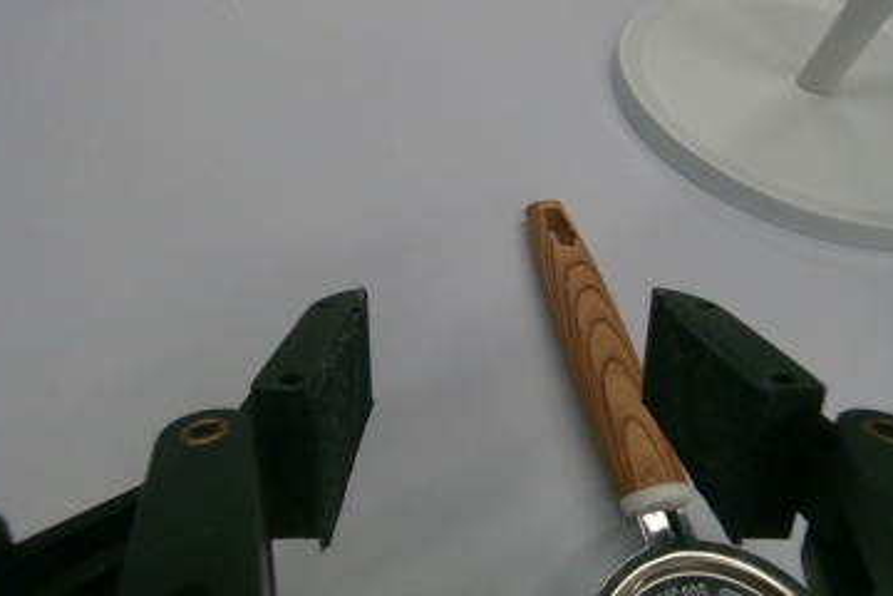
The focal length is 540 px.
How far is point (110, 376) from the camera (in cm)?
16.9
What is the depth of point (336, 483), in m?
0.08
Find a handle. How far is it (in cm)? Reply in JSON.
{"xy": [643, 463], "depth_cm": 14.4}
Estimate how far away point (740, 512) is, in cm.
7.6
